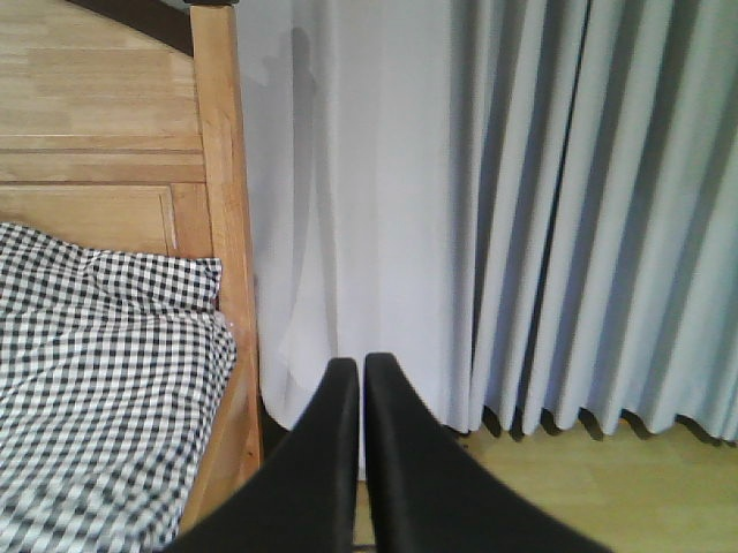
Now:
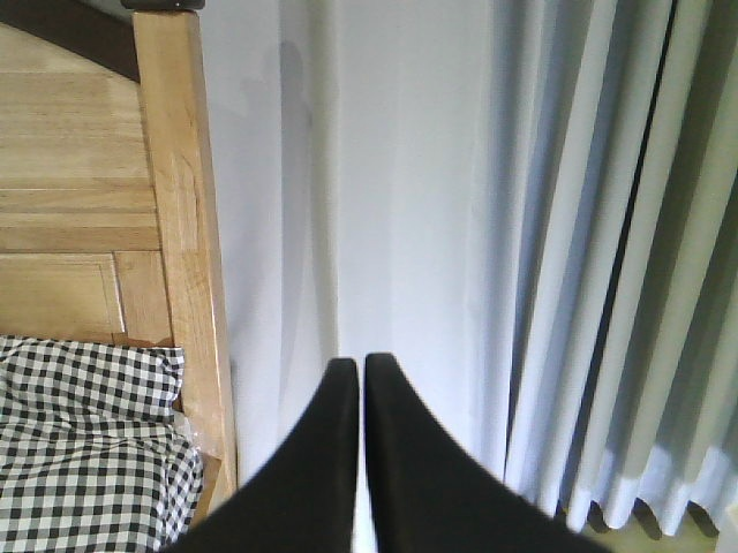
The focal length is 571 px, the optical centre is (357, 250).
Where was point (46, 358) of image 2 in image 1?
[120, 263]
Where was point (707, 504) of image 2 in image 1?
[641, 411]
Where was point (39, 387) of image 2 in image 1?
[116, 282]
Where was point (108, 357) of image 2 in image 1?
[165, 264]
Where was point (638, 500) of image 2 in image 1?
[582, 409]
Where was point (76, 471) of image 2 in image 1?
[152, 330]
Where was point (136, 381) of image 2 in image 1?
[186, 282]
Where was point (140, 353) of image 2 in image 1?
[188, 262]
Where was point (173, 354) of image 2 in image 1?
[213, 263]
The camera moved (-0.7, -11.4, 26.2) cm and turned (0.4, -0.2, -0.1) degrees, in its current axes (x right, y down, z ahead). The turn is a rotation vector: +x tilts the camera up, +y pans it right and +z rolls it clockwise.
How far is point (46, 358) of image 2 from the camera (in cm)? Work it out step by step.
Match in image 1: (120, 263)
Lens distortion: small
With the camera's turn undone = (120, 263) rotated by (-0.4, 0.2, 0.1) degrees = (122, 267)
Parallax in y = 267 - 358 = -91 px
Pixels from centre = 267 - 250 = 17 px
Depth = (focal length · move down - pixels from centre · move ahead) / parallax = (571 · (-11.4) - 17 · 26.2) / (-91) = (-6509.4 - 445.4) / (-91) = -6954.8 / (-91) = 76.4 cm
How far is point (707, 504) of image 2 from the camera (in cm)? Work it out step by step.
Match in image 1: (641, 411)
Lens distortion: small
With the camera's turn undone = (641, 411) rotated by (-0.4, 0.2, 0.1) degrees = (644, 416)
Parallax in y = 416 - 504 = -88 px
Pixels from centre = 416 - 250 = 166 px
Depth = (focal length · move down - pixels from centre · move ahead) / parallax = (571 · (-11.4) - 166 · 26.2) / (-88) = (-6509.4 - 4349.2) / (-88) = -10858.6 / (-88) = 123.4 cm
